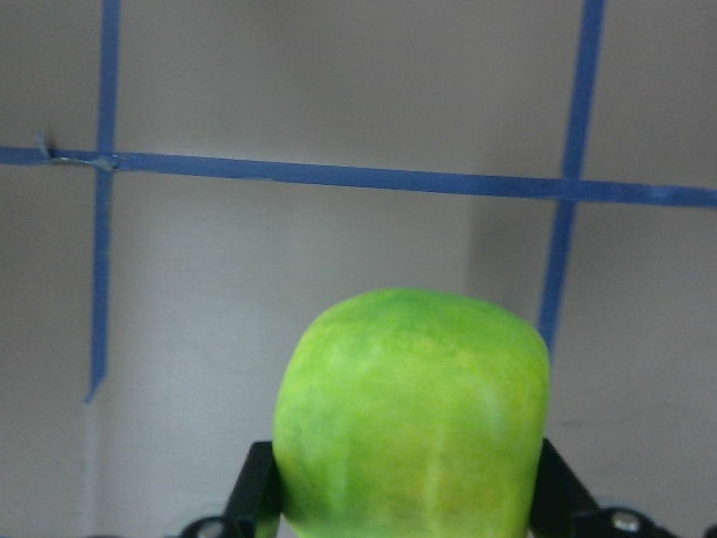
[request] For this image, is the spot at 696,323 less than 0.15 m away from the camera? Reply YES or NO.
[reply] NO.
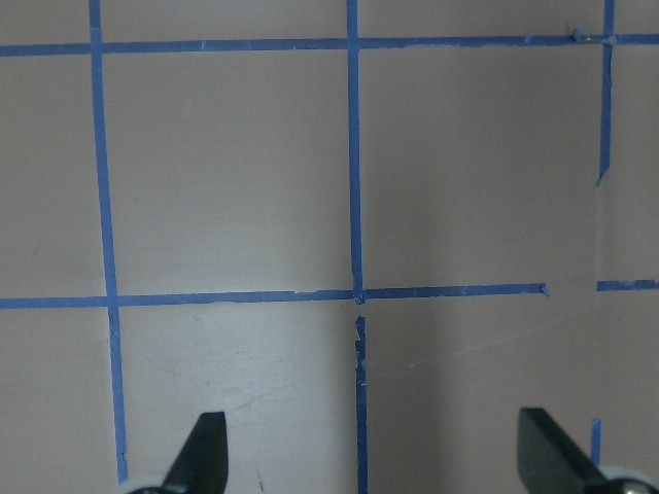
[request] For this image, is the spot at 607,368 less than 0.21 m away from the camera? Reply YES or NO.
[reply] NO.
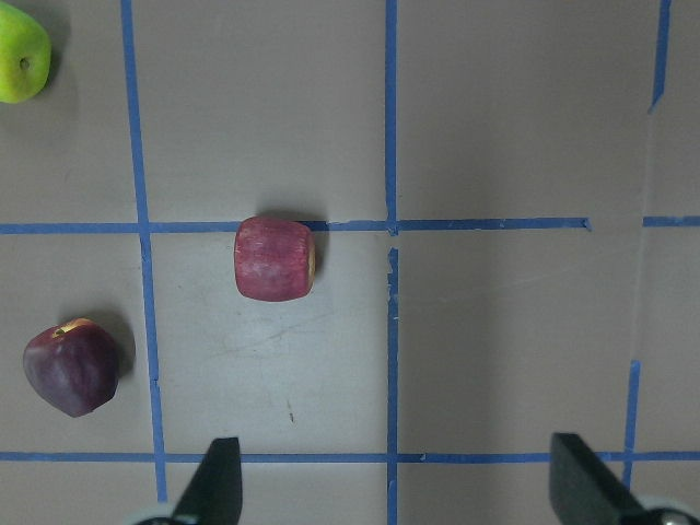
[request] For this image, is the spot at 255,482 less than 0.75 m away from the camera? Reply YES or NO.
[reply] YES.
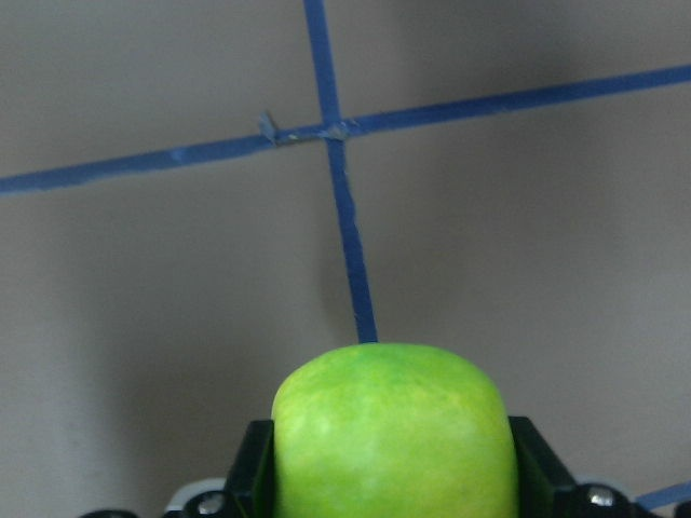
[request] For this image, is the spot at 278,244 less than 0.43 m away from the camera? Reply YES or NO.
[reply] YES.
